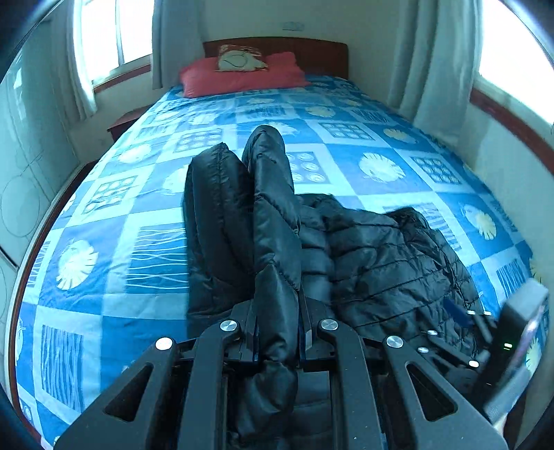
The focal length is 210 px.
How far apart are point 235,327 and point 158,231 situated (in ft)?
1.037

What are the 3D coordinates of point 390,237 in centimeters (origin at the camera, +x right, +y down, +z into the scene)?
(16.4, 0.8, 29.1)

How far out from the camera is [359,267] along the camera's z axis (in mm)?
258

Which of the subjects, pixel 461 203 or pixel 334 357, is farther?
pixel 461 203

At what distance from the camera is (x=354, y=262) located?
0.263 metres

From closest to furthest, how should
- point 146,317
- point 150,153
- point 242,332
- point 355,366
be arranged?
1. point 355,366
2. point 242,332
3. point 146,317
4. point 150,153

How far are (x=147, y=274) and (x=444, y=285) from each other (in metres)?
0.435

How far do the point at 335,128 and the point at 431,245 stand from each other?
1.636 ft

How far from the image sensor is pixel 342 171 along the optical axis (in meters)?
0.459

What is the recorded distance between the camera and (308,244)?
27.0cm

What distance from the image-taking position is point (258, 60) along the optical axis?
0.978m

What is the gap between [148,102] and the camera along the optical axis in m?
1.231

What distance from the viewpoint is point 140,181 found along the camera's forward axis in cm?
41.7

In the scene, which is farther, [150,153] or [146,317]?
[150,153]

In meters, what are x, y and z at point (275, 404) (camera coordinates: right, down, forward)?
(-0.002, 0.066, 0.062)

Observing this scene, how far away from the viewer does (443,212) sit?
387 millimetres

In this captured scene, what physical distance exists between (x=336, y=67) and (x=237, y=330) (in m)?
1.771
